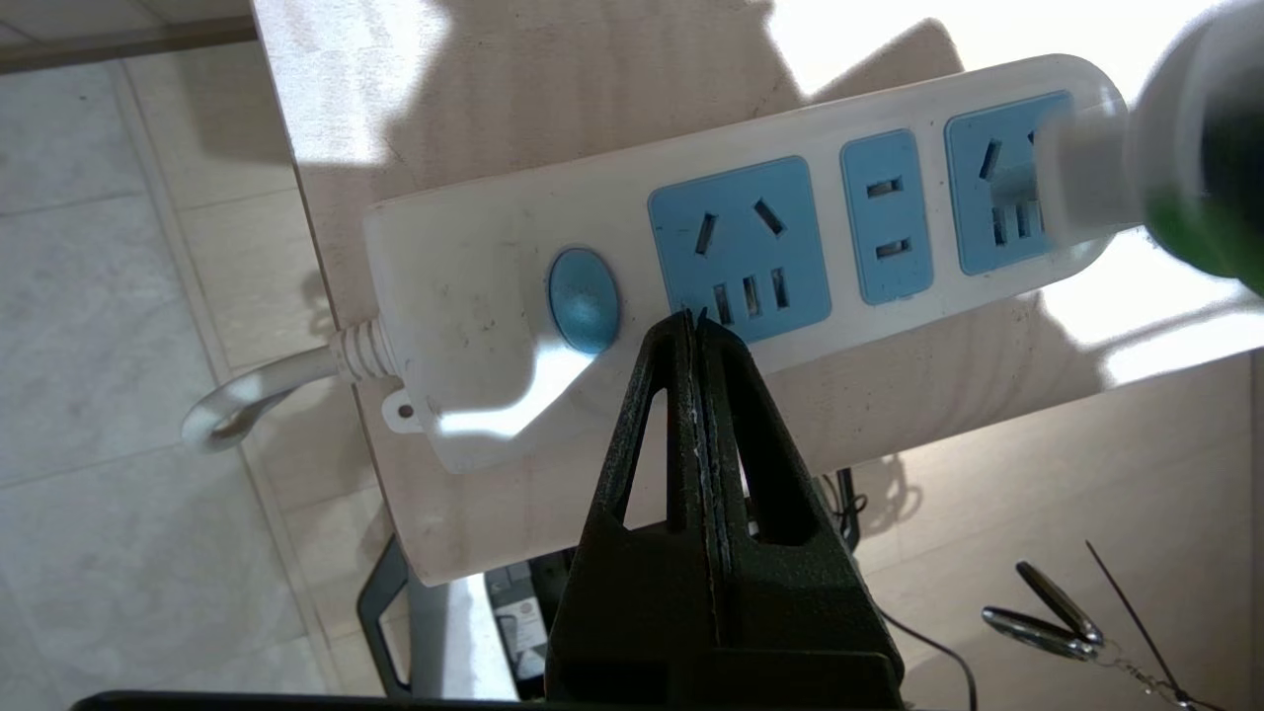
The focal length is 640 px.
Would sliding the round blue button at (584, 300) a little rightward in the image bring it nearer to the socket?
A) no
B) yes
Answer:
B
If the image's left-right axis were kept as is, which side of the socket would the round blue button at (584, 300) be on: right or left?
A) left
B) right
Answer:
A
